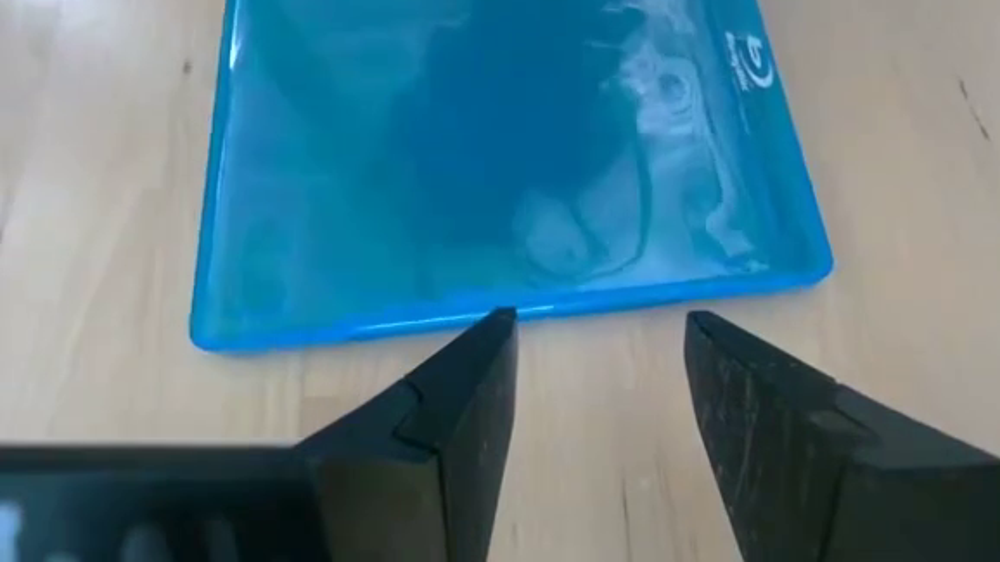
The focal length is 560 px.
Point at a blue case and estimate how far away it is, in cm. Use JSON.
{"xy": [506, 140], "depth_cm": 17.3}
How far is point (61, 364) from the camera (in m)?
0.154
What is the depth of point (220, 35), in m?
0.193
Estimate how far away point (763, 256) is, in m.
0.157
